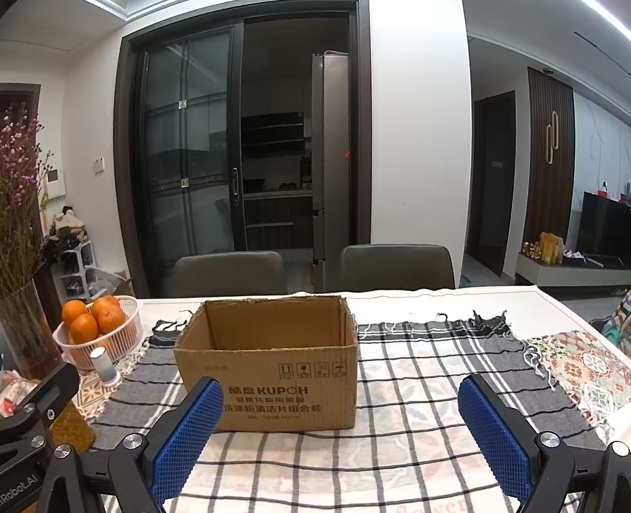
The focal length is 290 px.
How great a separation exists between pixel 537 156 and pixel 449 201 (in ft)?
5.198

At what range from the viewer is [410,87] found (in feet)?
4.475

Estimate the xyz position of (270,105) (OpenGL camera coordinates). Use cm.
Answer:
(-58.2, 188.2, -327.2)

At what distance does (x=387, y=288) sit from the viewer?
864 mm

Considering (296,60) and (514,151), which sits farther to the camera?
(296,60)

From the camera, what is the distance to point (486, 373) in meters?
0.443

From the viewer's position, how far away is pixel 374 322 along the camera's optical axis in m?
0.662

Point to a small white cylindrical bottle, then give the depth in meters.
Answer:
(101,364), 0.432 meters

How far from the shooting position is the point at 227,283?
850mm

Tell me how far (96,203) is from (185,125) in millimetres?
785

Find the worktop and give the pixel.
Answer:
[620,424]

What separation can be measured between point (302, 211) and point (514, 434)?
11.557 feet

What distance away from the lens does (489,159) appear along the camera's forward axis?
291.0 centimetres

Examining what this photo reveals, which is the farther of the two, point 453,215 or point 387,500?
point 453,215

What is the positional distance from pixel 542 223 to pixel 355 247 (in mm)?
2553

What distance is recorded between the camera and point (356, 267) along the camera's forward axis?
0.879m

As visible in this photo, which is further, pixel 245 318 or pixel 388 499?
pixel 245 318

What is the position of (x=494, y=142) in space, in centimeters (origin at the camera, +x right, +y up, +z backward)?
(200.1, 139.2, -274.2)

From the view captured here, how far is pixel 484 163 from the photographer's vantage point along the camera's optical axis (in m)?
3.018
